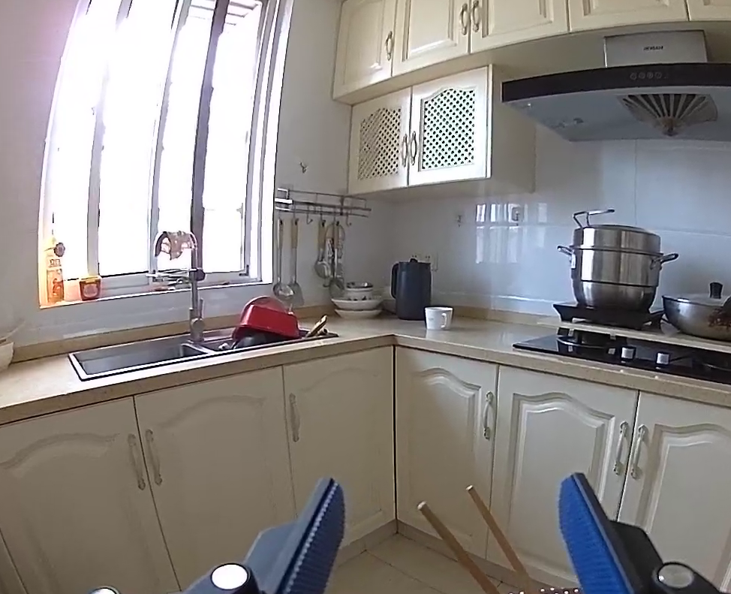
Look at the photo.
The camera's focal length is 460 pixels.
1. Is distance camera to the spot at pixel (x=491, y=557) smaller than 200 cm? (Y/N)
Y
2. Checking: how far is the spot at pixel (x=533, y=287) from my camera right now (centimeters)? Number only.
171
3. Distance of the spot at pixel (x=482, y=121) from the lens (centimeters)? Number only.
155
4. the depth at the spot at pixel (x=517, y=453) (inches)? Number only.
46
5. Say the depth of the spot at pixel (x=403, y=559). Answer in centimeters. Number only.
142
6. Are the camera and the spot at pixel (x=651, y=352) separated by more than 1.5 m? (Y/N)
N
